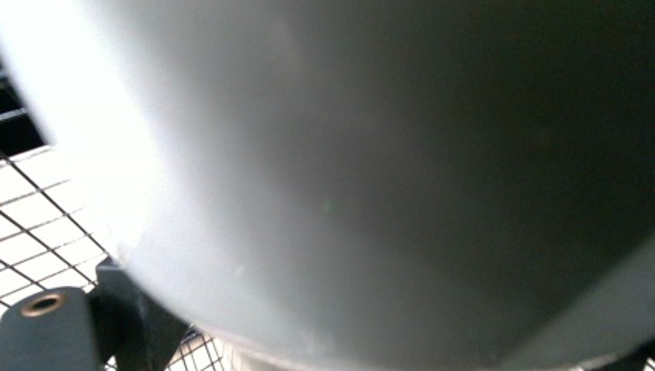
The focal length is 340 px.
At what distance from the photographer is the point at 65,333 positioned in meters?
0.056

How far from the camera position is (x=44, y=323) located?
2.29 inches

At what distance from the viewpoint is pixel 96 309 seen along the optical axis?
0.066 meters

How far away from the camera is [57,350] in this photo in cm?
5.3

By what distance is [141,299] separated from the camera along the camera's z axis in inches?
2.68

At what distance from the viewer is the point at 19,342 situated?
54mm

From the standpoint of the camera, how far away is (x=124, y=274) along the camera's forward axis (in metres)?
0.067

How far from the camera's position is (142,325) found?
0.069m

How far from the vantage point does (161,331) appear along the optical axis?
2.89 inches
